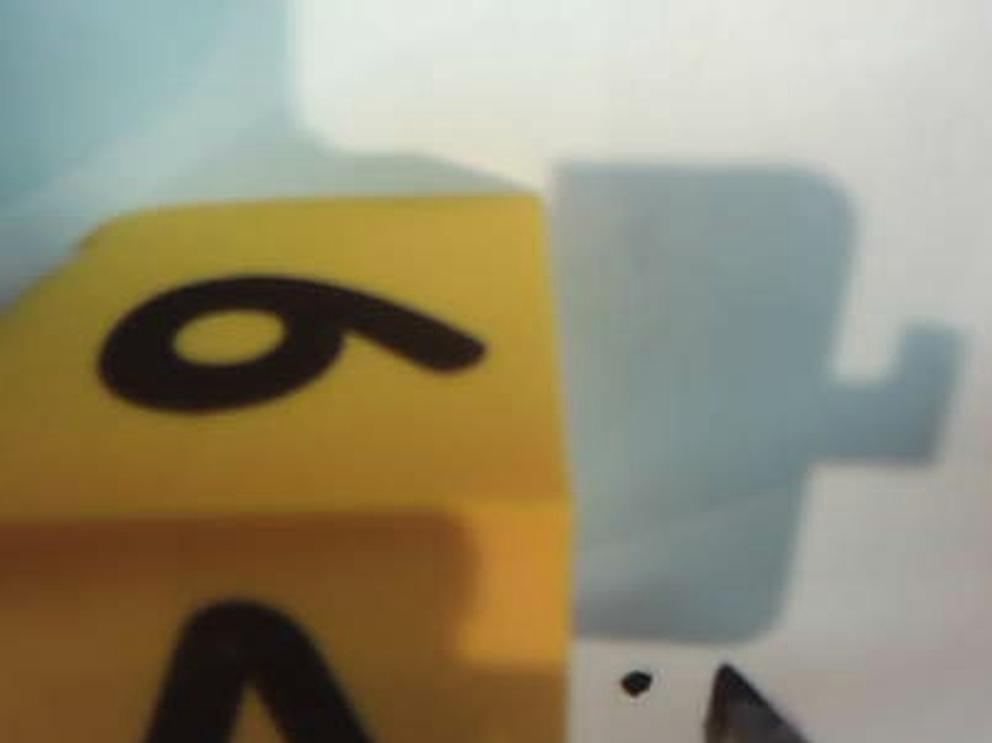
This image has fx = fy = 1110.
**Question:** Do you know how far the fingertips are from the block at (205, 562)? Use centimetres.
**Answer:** 2.8 centimetres

